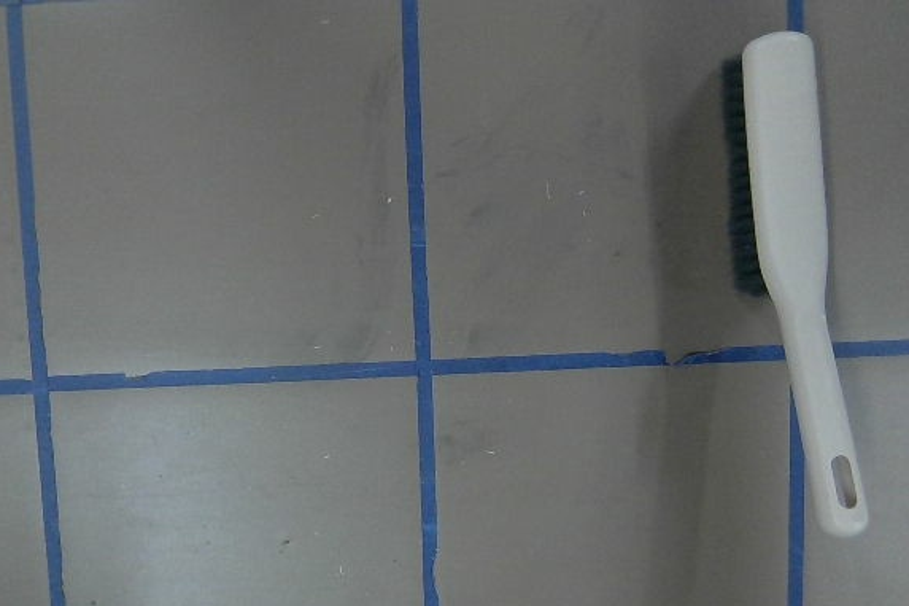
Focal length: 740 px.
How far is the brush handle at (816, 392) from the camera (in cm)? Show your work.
Actual size ≈ 12.4 cm
Edges: (800, 310), (845, 534)
Size in the image = √((845 − 800)² + (534 − 310)²) = 228 px
Distance = focal length × actual size / size in the image = 740 × 12.4 / 228 = 40.2 cm
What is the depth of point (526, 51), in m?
0.45
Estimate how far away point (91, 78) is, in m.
0.45
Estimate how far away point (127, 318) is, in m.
0.47
